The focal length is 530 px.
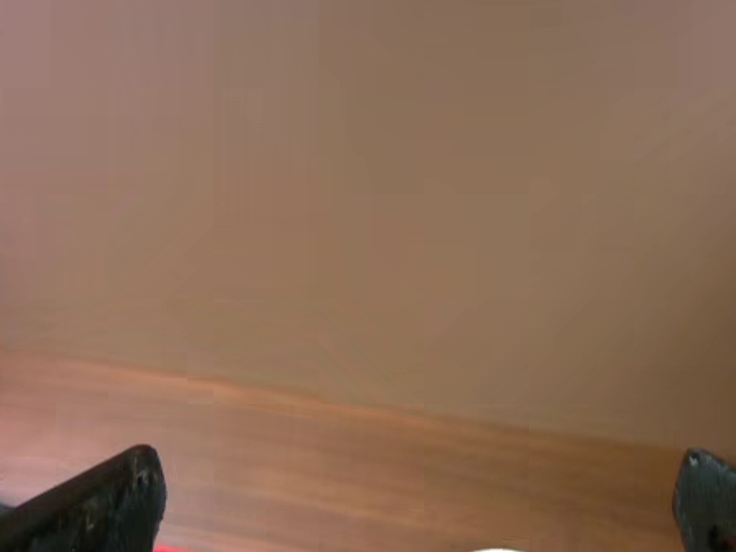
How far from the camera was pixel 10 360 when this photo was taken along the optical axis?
898 mm

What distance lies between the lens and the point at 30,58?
63.2 cm

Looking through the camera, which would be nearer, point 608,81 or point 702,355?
point 608,81

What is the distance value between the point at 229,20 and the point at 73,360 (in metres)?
0.615

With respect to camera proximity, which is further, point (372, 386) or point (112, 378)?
point (112, 378)

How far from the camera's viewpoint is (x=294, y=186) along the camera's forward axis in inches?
24.80

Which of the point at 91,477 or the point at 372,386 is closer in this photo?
the point at 91,477

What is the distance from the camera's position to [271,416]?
0.775 meters

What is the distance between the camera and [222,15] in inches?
21.78

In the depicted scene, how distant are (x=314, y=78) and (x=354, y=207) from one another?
147mm

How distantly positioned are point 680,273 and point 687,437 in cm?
25.7

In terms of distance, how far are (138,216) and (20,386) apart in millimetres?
358

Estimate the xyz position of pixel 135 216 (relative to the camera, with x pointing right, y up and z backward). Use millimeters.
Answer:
(-294, 76, -709)

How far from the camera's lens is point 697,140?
1.615 feet

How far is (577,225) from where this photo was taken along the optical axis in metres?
0.567

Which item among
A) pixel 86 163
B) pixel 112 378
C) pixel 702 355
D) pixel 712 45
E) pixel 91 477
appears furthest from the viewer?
pixel 112 378

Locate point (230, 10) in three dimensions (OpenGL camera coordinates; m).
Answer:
(-0.136, 0.267, -0.549)

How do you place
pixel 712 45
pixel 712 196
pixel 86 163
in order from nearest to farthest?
pixel 712 45 < pixel 712 196 < pixel 86 163

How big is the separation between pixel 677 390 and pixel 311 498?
47.7 centimetres

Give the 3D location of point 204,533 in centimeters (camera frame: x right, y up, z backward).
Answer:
(-18.2, -29.0, -61.7)

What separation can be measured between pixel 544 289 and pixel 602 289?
0.215 ft

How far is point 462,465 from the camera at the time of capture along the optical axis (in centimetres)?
68.8

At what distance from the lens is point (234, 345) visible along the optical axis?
2.580 ft
